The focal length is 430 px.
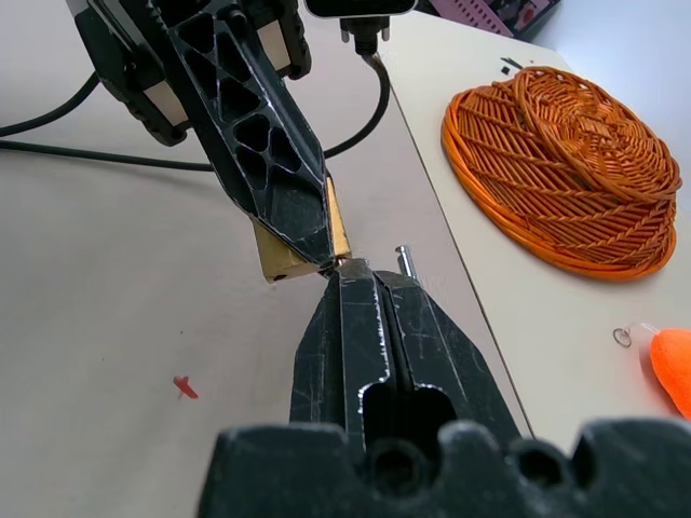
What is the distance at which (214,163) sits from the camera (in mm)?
108

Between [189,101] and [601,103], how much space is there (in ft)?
1.728

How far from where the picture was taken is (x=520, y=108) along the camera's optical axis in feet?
1.367

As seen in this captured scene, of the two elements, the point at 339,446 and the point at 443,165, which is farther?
the point at 443,165

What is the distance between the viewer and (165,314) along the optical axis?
242 millimetres

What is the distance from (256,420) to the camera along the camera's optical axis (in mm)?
227

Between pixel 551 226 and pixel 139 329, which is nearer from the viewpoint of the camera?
pixel 139 329

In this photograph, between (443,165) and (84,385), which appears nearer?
(84,385)

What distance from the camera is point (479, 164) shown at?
1.355 feet

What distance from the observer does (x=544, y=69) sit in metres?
0.479

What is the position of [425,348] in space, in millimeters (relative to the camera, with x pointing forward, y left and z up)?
(67, -13, -14)

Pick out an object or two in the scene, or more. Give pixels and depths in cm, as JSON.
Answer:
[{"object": "brass block", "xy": [279, 259], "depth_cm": 10.7}]

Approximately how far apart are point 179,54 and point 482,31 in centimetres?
73.8

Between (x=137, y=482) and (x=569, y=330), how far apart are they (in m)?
0.326

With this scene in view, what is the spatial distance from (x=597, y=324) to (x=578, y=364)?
5.7cm

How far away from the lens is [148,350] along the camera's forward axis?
0.227 m

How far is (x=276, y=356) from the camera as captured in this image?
0.251 metres

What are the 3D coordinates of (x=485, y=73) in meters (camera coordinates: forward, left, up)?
(0.611, -0.208, 0.267)
